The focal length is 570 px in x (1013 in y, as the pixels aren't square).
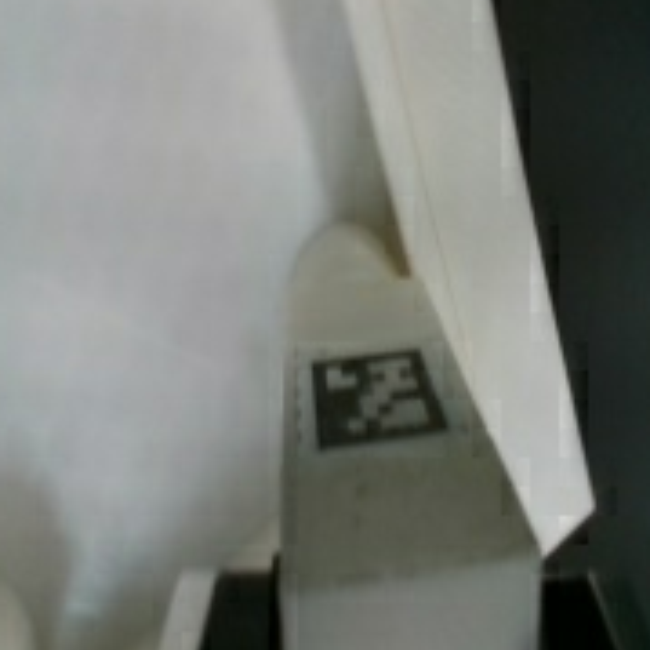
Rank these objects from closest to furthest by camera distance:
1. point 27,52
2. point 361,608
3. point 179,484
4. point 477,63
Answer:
point 361,608
point 477,63
point 27,52
point 179,484

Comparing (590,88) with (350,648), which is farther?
(590,88)

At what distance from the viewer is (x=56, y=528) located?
16.3 centimetres

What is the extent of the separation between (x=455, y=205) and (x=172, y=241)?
0.237ft

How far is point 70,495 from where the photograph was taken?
0.161m

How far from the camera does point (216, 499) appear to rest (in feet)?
0.535

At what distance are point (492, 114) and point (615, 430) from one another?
8.1 centimetres

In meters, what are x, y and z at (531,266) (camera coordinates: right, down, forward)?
(0.047, -0.007, 0.127)

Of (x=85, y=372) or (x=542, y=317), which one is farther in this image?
(x=85, y=372)

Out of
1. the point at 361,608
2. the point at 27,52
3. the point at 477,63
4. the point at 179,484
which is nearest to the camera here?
the point at 361,608

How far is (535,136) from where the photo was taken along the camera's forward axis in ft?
0.490

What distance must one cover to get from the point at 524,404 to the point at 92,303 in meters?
0.109

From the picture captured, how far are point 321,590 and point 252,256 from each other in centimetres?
9.1

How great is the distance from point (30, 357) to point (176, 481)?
4.0 cm

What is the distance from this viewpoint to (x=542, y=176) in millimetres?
151

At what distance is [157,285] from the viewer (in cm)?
15.1

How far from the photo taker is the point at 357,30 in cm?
11.6

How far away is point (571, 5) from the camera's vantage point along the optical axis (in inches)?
5.66

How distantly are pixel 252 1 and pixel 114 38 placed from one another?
0.033m

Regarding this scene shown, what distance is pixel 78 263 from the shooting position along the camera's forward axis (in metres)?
0.149

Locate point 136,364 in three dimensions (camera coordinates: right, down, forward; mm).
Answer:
(-49, 6, 155)

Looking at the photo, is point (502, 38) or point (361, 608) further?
point (502, 38)

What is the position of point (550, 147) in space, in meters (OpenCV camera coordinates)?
(0.060, -0.027, 0.150)
